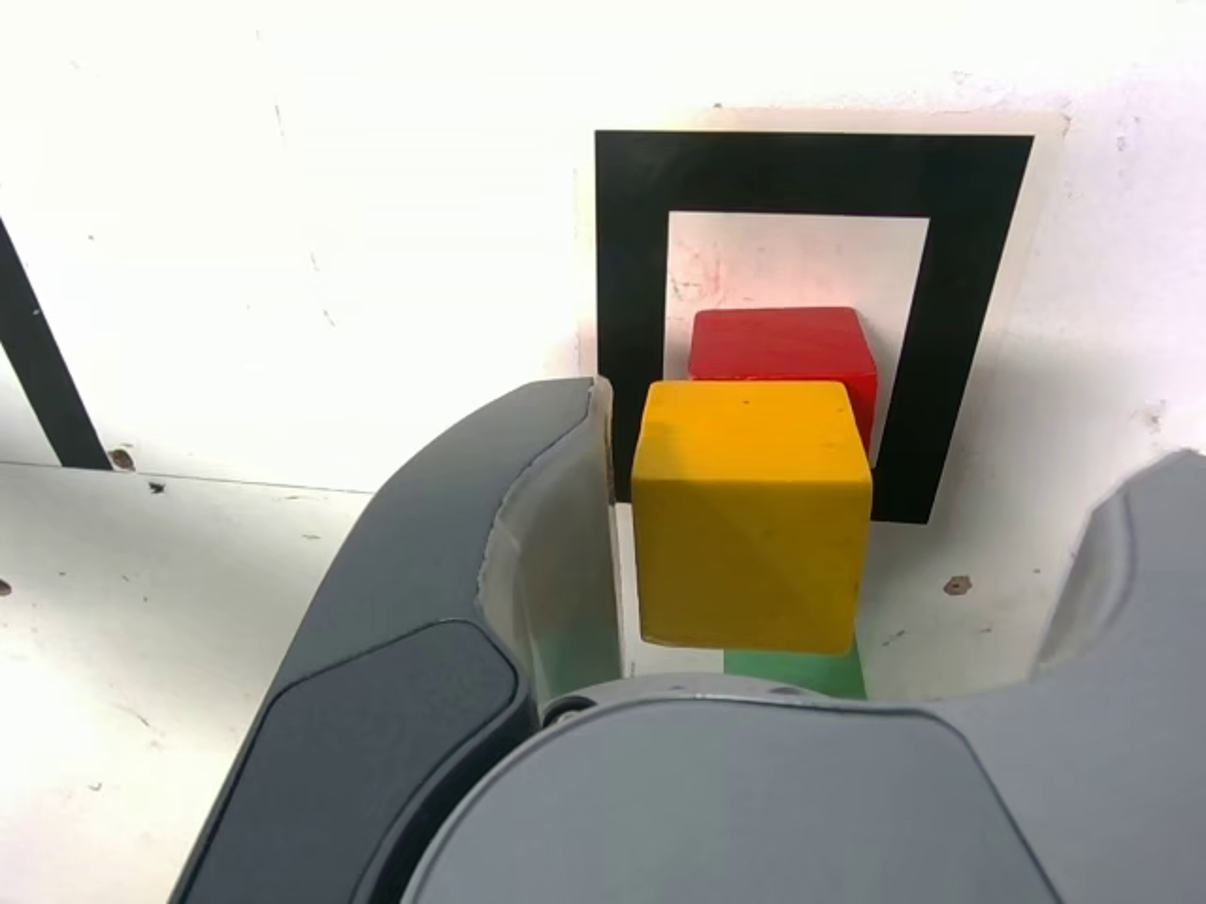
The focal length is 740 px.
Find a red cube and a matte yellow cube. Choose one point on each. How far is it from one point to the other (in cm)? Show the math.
Red cube: pixel (756, 343), depth ≈ 17.1 cm
Matte yellow cube: pixel (750, 475), depth ≈ 12.5 cm
Gap in the image plane ≈ 3.1 cm
Depth gap = 17.1 − 12.5 = 4.6 cm
Distance = √(gap in the image plane² + depth gap²) = √(3.1² + 4.6²) = 5.5 cm
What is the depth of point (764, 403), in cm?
14.4
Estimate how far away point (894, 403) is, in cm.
19.7
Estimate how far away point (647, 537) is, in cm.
13.2
